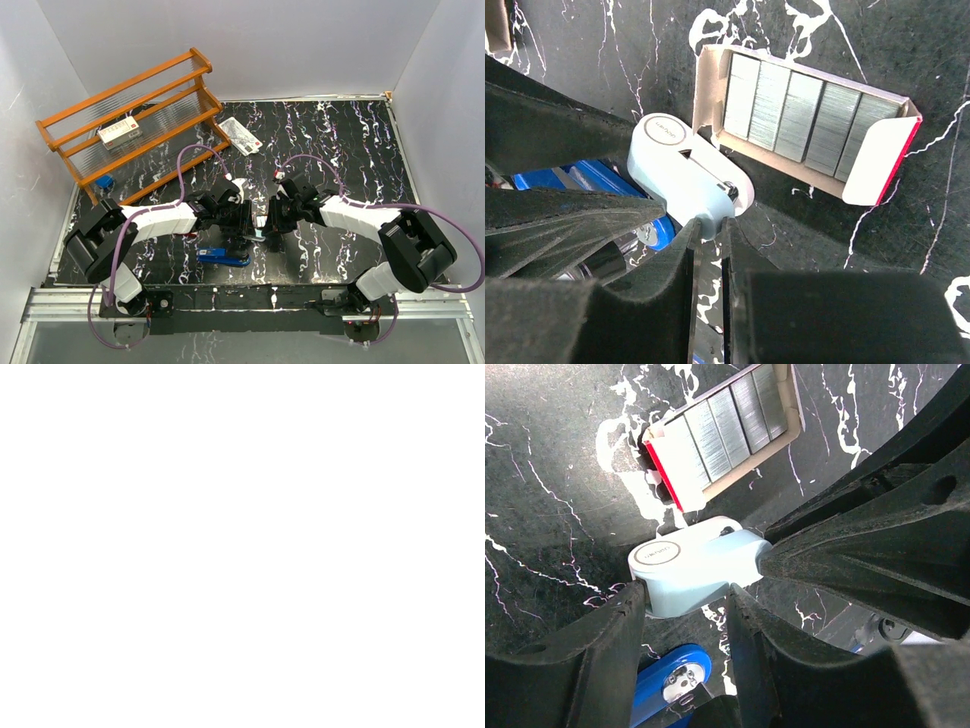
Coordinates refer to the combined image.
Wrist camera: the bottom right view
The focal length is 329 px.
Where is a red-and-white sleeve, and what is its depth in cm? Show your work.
Position in the image: (730, 429)
Edges: (708, 391), (752, 469)
Size in pixels = √((752 - 708)² + (469 - 391)²) = 90 px
Physical size ≈ 4.1 cm
Depth = focal length × physical size / size in pixels = 329 × 4.1 / 90 = 15.0 cm
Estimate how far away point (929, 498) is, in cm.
9.1
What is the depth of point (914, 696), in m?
0.031
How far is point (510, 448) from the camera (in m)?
0.114
